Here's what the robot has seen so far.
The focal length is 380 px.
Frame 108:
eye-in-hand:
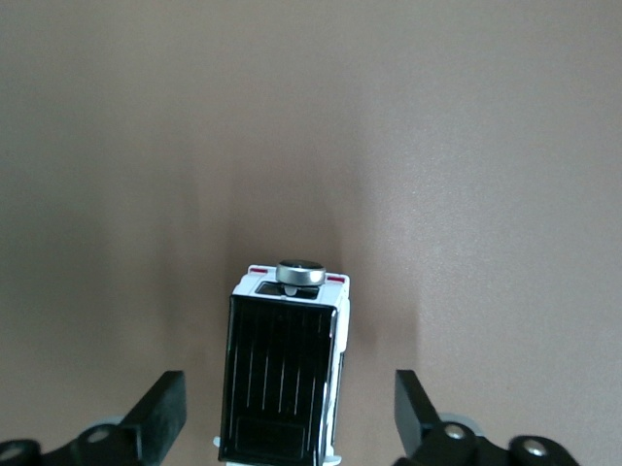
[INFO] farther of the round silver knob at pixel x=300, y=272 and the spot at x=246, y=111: the spot at x=246, y=111
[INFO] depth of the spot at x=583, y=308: 0.181 m
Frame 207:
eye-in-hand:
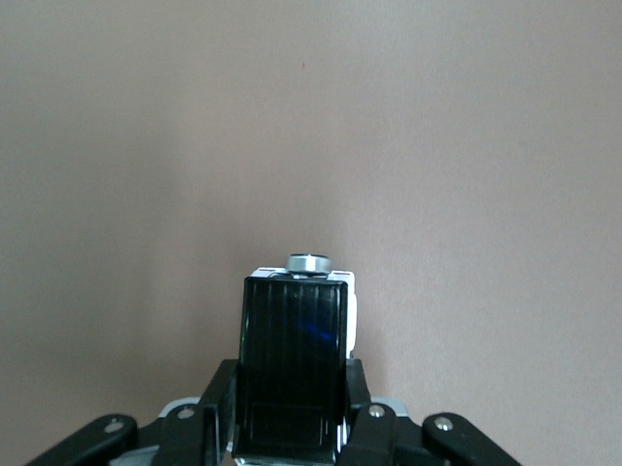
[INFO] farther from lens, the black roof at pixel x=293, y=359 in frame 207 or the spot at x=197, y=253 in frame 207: the spot at x=197, y=253 in frame 207
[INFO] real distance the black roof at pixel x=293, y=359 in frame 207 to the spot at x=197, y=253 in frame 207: 0.094 m
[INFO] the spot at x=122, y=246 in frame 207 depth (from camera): 0.208 m
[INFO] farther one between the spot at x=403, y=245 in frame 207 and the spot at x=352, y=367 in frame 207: the spot at x=403, y=245 in frame 207
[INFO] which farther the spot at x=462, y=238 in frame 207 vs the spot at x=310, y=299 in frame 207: the spot at x=462, y=238 in frame 207
